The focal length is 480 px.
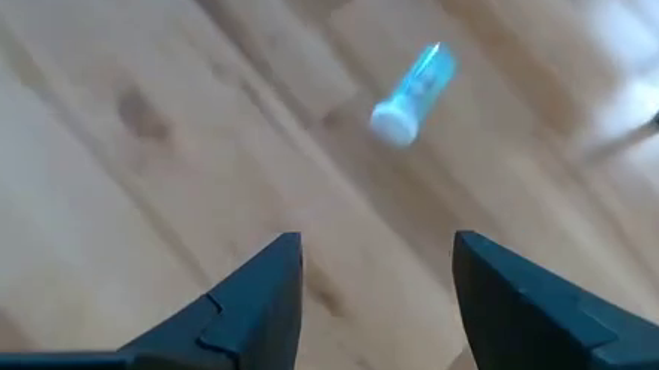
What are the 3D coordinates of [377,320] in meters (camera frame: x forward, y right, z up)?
(0.249, 0.025, -0.069)

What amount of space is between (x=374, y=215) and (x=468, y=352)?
8.7 centimetres

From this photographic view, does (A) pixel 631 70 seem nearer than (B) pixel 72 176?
No

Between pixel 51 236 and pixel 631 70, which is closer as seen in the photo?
pixel 51 236

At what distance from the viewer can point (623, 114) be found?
12.88 inches

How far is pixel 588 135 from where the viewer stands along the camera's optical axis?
1.030ft

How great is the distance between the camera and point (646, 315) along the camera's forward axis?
0.943ft

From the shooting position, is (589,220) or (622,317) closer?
(622,317)

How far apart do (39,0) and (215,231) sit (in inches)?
6.10

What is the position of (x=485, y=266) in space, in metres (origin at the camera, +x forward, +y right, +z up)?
(0.087, 0.028, -0.015)

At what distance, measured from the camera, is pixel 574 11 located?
0.343 metres

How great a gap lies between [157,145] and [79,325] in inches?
3.57

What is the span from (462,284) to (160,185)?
18.2 centimetres

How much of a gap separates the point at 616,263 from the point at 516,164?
86mm

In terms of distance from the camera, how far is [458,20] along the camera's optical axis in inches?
12.40

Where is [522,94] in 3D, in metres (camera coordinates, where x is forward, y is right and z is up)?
(0.311, 0.126, 0.059)

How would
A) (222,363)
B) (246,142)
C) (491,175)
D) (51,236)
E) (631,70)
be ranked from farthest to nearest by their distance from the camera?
(631,70)
(491,175)
(246,142)
(51,236)
(222,363)

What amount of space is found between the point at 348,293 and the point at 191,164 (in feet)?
0.339

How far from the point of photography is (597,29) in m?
0.343

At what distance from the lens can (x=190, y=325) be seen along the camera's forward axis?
65 millimetres

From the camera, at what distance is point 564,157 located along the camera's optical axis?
305 millimetres

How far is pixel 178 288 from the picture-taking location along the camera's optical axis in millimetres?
231

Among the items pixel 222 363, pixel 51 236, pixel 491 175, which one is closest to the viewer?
pixel 222 363
